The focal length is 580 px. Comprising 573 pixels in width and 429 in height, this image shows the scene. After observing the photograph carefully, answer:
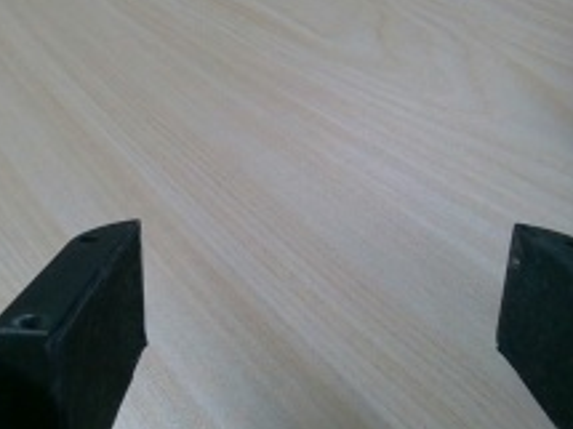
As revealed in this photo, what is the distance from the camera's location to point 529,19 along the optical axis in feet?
0.69

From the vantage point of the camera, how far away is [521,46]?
0.20 metres

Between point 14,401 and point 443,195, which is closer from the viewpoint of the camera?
point 14,401

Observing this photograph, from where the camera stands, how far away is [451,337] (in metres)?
0.15

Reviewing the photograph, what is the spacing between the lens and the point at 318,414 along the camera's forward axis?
0.14 metres

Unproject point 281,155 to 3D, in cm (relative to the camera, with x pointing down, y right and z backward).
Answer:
(-2.0, -0.2, -19.5)

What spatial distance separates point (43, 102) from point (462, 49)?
0.17m

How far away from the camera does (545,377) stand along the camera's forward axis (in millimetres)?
89

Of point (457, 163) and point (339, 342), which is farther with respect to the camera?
point (457, 163)

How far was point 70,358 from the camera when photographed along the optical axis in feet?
0.22

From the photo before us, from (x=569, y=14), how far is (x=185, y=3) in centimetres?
15.7

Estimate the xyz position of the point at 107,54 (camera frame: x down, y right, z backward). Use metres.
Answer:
(-0.069, -0.078, -0.249)

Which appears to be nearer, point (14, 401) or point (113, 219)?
point (14, 401)

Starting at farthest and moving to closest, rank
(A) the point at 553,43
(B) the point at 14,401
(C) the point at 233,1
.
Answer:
(C) the point at 233,1 > (A) the point at 553,43 > (B) the point at 14,401

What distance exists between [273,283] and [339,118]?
0.218ft

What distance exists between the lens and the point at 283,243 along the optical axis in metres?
0.17

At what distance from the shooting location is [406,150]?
187mm

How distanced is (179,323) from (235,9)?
14.8cm

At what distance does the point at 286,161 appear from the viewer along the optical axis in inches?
7.61

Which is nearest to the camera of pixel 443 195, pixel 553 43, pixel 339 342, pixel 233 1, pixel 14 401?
pixel 14 401

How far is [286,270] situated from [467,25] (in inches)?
4.71

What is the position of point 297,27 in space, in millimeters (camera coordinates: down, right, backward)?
(-75, 4, -235)

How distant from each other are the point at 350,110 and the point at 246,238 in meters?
0.06
